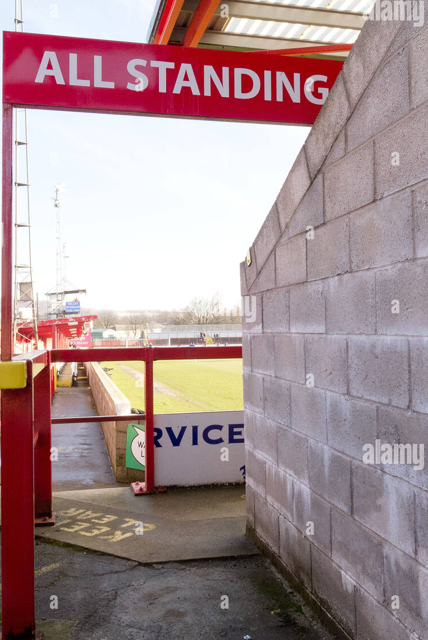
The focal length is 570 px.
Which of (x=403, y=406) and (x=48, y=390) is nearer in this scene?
(x=403, y=406)

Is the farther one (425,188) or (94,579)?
(94,579)

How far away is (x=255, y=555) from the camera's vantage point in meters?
5.10

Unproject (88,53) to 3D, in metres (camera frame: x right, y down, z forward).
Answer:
(-0.84, -1.78, 3.90)

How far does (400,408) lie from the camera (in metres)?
2.80

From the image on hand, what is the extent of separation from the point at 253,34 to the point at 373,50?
15.4 feet

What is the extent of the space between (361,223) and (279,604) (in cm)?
279

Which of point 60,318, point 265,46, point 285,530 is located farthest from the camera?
point 60,318

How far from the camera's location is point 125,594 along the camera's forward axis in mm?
4402

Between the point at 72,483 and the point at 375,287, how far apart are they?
344 inches

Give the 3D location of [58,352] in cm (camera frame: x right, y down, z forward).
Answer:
(-193, 40, 718)

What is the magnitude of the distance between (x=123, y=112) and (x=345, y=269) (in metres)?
1.89

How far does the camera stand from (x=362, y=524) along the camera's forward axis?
3199 mm

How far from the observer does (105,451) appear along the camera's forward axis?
543 inches

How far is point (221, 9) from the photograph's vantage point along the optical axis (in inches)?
257

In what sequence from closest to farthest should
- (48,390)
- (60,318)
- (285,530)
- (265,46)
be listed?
1. (285,530)
2. (48,390)
3. (265,46)
4. (60,318)

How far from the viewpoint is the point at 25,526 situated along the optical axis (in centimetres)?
356

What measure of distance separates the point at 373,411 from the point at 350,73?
1977 millimetres

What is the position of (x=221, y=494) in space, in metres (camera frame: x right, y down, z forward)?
(0.10, 2.24, 7.32)

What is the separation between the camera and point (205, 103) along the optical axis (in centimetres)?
412

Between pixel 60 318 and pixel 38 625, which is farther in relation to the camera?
pixel 60 318

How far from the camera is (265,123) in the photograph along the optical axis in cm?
428

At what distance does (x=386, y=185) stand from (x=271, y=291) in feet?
6.36
